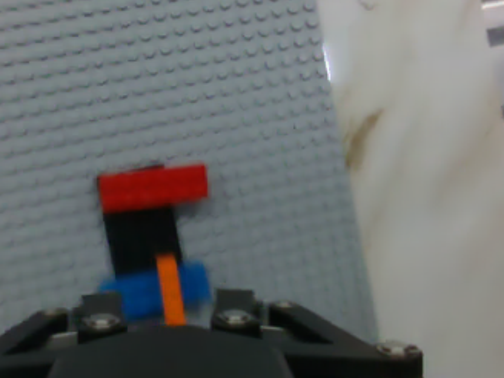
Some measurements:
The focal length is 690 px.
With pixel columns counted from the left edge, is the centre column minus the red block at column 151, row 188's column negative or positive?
positive
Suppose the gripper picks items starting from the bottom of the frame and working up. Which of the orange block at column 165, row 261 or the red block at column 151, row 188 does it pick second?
the red block
